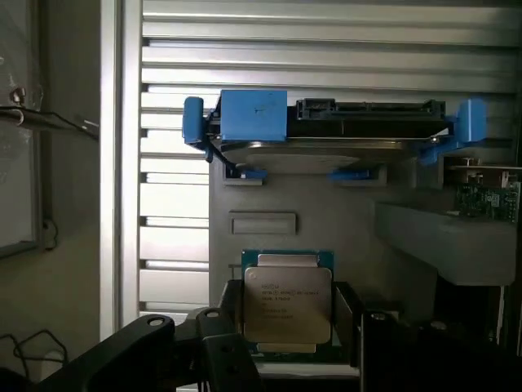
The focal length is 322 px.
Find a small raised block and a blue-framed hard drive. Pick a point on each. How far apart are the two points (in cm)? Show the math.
Small raised block: at (263, 221), depth: about 27.0 cm
Blue-framed hard drive: at (327, 123), depth: about 12.9 cm
Gap in the image plane: about 5.4 cm
Depth gap = 27.0 - 12.9 = 14.1 cm
Total distance = sqrt(gap in the image plane^2 + depth gap^2) = sqrt(5.4^2 + 14.1^2) = 15.1 cm
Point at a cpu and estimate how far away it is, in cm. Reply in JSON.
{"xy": [287, 305], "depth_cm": 14.6}
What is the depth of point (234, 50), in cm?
28.0
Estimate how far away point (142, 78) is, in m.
0.284
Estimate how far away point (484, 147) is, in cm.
28.0
